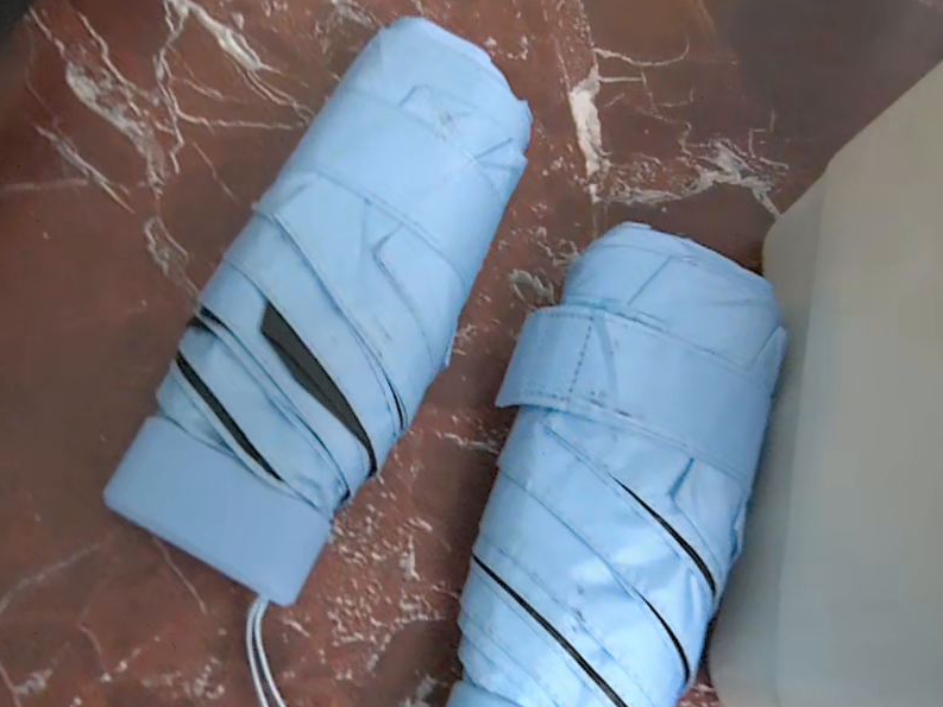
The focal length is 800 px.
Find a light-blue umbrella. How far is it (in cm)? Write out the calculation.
Pixel: (646, 367)
Opposite edges: (462, 641), (682, 692)
Span in the image = sqrt((682 - 462)^2 + (692 - 641)^2) = 226 px
Physical span: about 5.9 cm
Depth = focal length * physical span / span in the image = 800 * 5.9 / 226 = 20.9 cm
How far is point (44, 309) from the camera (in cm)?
22.5
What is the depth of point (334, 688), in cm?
21.6
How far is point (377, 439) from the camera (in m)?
0.213
